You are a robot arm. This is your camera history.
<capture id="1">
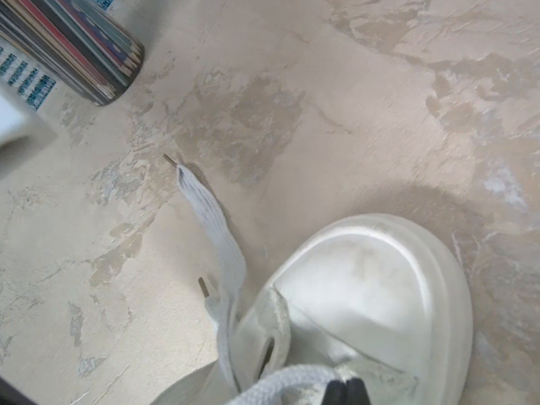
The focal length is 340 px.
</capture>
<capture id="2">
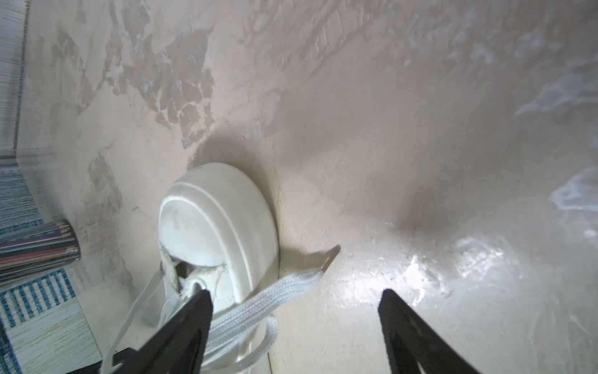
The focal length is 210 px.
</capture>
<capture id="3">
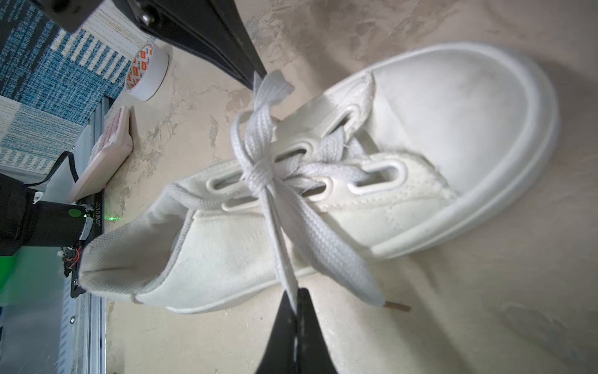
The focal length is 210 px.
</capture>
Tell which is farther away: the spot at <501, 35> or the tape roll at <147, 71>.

The tape roll at <147, 71>.

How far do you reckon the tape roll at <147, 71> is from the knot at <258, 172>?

0.361 meters.

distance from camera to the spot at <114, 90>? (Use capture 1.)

0.408 meters.

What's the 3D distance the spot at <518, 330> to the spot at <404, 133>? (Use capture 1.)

0.114 meters.

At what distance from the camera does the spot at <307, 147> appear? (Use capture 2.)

0.136 meters.

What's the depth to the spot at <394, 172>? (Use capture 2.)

0.115 meters.

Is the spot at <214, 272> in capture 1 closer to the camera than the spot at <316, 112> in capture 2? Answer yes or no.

No.

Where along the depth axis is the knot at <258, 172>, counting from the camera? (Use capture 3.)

0.094 meters.

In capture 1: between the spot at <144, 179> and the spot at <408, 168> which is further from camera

The spot at <144, 179>.

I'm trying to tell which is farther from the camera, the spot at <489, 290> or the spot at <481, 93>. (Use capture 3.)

The spot at <489, 290>.

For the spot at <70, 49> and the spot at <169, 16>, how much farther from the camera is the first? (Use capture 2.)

0.091 meters.

